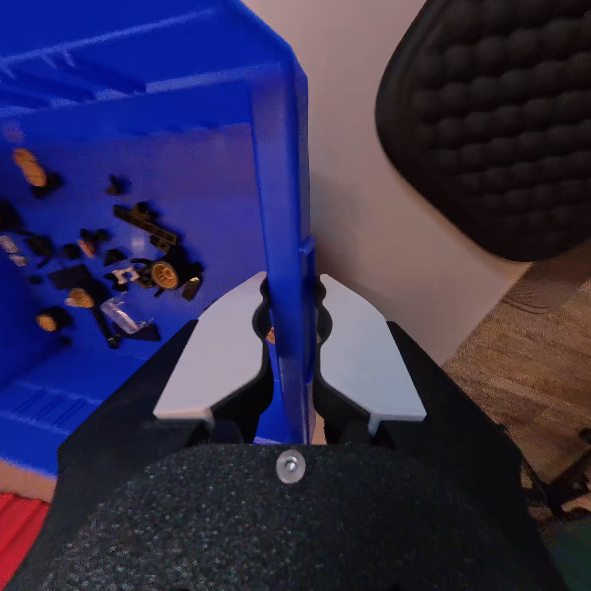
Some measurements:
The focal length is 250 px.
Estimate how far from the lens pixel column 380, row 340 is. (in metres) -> 0.085 metres
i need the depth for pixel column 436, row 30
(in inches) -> 5.2 inches
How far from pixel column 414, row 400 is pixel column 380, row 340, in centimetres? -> 2.3 centimetres
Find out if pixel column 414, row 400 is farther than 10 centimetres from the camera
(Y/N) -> N
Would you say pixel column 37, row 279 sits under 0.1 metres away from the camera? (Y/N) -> N
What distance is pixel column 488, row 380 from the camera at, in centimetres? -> 119.6 centimetres
